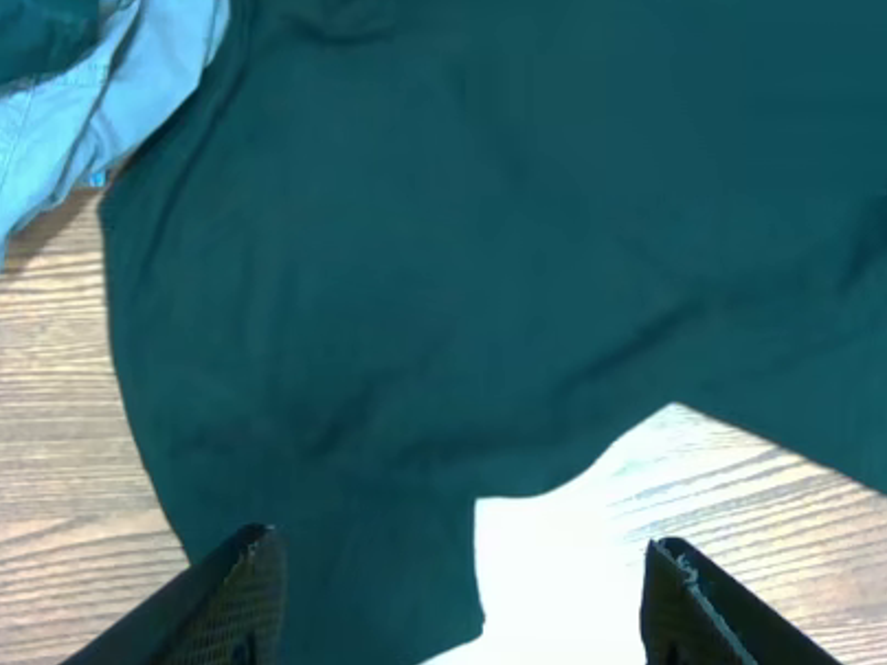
Measured along the approach axis, the fingertips are short of the dark garment at (585, 167) by 401 mm.
For alignment with the dark garment at (585, 167), the direction of travel is right.
